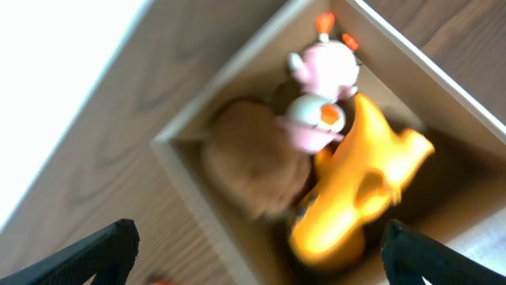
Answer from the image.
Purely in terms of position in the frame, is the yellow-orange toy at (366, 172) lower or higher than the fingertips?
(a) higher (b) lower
(a)
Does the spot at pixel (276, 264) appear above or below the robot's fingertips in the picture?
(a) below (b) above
(a)
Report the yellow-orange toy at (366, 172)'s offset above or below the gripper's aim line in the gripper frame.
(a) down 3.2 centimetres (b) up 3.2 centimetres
(a)
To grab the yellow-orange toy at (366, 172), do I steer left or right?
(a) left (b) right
(b)
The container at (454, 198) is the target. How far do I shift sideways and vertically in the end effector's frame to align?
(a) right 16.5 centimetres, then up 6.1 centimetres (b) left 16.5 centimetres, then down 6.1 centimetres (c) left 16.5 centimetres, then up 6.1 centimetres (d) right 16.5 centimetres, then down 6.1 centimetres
(d)
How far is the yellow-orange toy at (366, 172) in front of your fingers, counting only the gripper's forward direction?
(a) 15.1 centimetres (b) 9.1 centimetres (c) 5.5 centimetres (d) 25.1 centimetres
(b)
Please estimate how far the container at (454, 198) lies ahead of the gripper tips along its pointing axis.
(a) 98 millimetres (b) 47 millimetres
(a)
